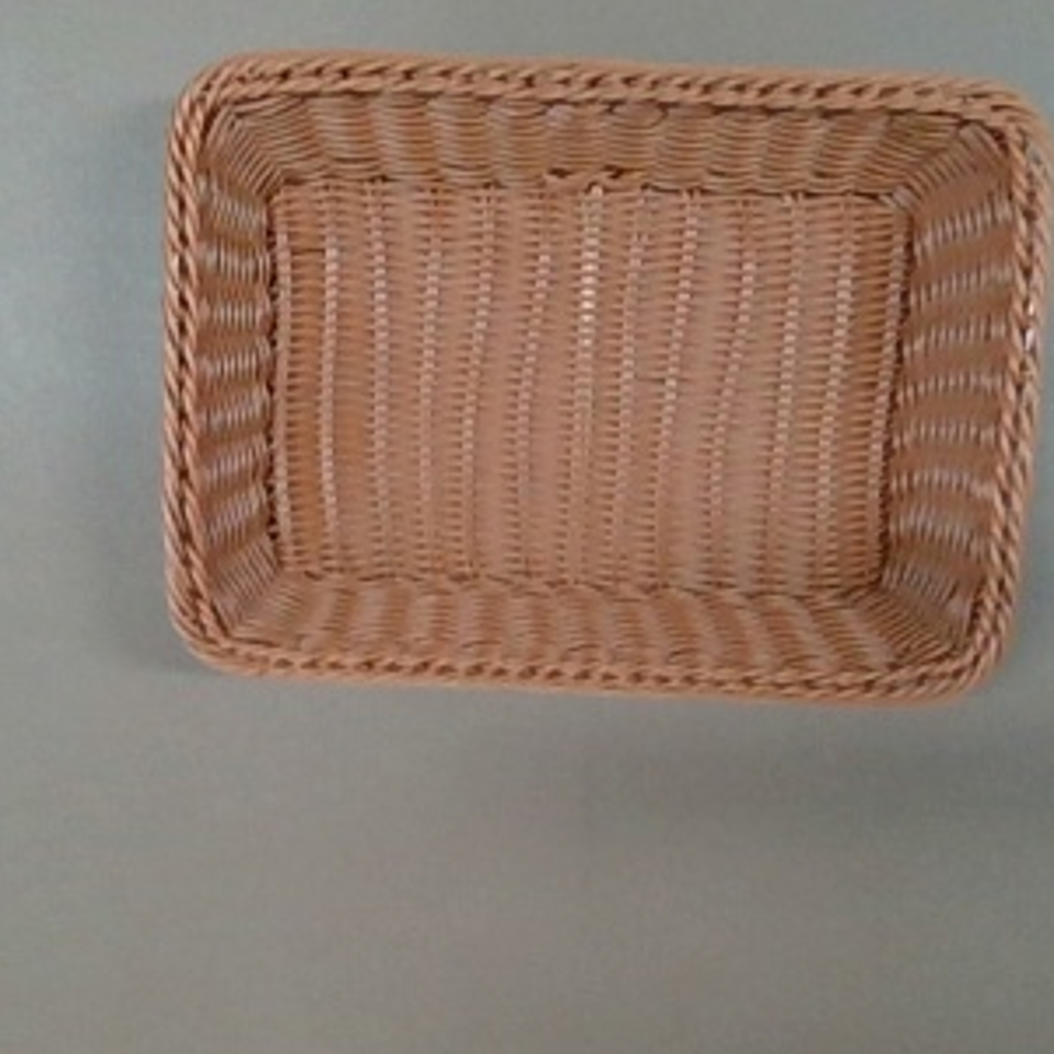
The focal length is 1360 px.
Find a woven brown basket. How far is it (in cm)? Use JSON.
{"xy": [604, 379], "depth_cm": 59.4}
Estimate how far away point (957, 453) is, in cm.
55.7
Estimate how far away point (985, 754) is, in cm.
62.1
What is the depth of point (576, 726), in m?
0.623
